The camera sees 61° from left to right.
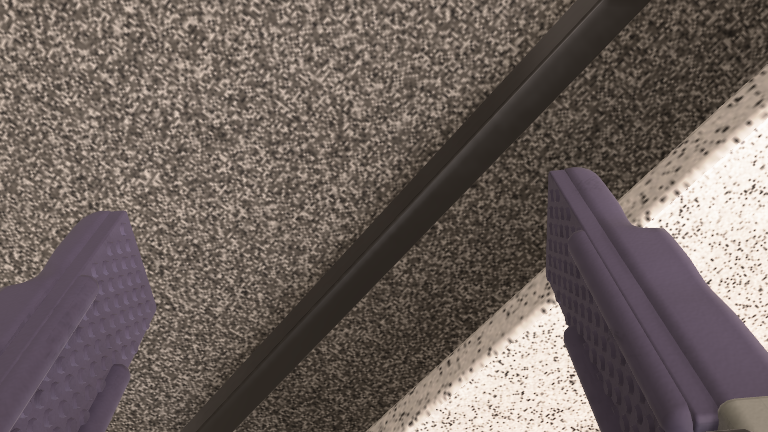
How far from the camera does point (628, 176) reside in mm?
1408

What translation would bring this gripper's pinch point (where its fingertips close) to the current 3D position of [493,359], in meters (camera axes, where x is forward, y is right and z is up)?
(0.392, 0.101, -0.114)

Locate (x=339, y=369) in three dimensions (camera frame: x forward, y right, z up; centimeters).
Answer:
(164.2, -11.2, -38.7)

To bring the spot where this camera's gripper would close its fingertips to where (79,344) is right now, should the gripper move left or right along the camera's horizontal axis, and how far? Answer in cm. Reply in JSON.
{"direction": "left", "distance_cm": 4.7}

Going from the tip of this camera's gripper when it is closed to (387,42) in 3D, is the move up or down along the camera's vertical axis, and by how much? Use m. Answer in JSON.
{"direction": "up", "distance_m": 0.342}

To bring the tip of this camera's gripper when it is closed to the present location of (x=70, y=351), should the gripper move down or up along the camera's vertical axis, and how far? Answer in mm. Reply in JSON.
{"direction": "down", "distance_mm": 18}

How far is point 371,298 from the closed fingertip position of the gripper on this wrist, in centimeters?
140.3

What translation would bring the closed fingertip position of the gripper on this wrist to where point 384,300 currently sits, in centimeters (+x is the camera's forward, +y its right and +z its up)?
(139.3, 1.1, -19.4)

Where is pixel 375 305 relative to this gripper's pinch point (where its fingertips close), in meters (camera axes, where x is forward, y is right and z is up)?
(1.399, -0.011, -0.207)

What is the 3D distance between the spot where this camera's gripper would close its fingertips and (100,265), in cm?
5.2

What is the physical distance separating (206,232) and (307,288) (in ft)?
0.87

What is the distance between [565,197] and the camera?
133 millimetres

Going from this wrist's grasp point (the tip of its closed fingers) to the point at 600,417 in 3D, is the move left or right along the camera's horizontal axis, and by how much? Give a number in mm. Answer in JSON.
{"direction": "right", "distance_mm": 47}

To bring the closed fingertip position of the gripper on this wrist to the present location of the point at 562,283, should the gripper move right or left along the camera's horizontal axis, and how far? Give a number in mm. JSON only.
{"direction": "right", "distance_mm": 48}

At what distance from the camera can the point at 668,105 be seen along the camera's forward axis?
52.55 inches

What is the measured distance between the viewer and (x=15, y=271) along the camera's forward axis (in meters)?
1.49

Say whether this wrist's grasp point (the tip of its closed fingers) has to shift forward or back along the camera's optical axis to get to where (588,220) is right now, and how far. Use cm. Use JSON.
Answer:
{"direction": "back", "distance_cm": 2.9}

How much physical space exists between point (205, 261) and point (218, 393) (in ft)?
0.99

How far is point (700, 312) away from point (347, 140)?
127.7 cm

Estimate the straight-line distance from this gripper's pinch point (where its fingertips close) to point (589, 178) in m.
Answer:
0.06
